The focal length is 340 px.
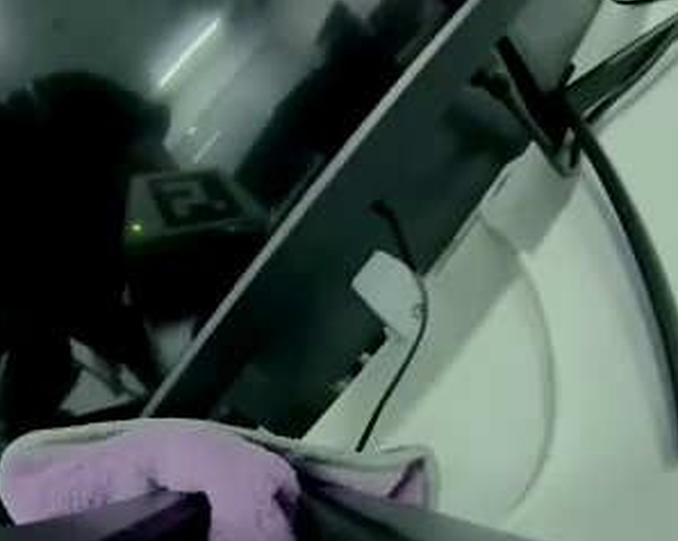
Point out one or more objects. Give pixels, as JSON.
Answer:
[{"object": "dark screen", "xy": [187, 117]}]

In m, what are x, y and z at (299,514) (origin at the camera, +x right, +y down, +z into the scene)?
(-0.009, 0.072, 0.086)

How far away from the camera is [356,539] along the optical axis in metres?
0.068

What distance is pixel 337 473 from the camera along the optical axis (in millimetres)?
99

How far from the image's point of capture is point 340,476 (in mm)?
100

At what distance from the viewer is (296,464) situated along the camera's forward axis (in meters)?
0.095

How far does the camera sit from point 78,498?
72 millimetres

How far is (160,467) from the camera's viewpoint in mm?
81

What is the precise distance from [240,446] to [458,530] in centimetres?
6.2

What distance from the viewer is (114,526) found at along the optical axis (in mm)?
51

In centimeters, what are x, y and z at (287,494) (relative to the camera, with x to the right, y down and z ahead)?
(-1.3, 6.5, 8.7)

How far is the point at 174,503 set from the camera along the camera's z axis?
7.1 cm
